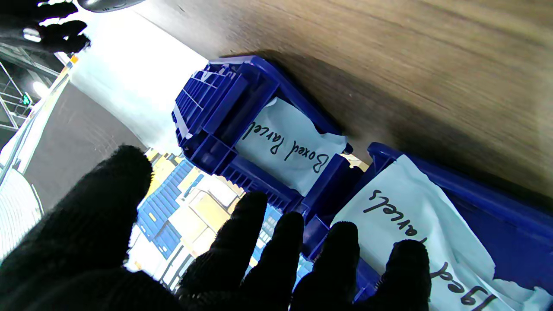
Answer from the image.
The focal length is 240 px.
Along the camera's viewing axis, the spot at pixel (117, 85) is 0.759 m out.
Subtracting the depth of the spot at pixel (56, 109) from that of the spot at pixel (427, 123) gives -0.643 m.
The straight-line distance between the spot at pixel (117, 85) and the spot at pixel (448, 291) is 0.913 m.
